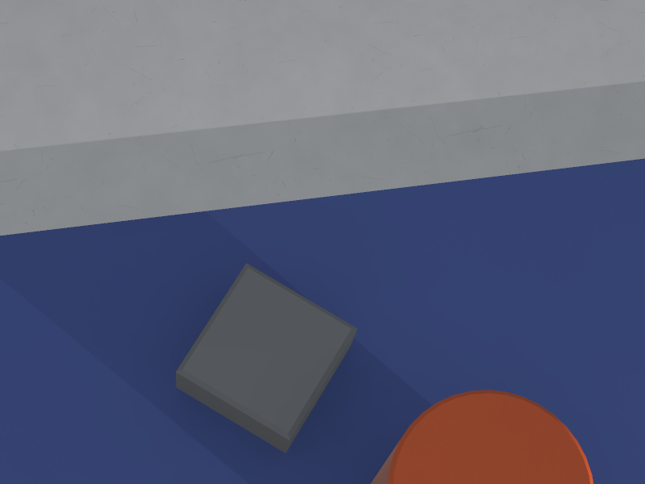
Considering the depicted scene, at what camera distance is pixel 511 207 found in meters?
0.41

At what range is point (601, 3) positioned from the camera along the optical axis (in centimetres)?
219.3

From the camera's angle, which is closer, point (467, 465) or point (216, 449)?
point (467, 465)

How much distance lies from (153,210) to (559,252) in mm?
1641

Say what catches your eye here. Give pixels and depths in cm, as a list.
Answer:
- block (265, 357): 37.0 cm

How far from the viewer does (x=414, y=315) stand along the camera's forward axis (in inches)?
15.65

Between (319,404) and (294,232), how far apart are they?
49mm

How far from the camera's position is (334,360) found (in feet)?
1.22

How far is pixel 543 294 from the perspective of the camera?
403mm

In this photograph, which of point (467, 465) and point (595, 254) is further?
point (595, 254)

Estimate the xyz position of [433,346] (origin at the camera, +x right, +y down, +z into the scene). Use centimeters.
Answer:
(3.0, 2.9, 39.5)

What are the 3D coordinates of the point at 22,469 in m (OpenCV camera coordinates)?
(-0.078, 0.059, 0.374)

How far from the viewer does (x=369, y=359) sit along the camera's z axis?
0.39 meters

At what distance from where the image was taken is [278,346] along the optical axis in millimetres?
372

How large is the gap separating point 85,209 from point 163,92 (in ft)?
0.69

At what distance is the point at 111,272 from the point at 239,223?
1.49 inches

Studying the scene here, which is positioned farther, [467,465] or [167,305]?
[167,305]

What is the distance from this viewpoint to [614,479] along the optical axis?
0.39m
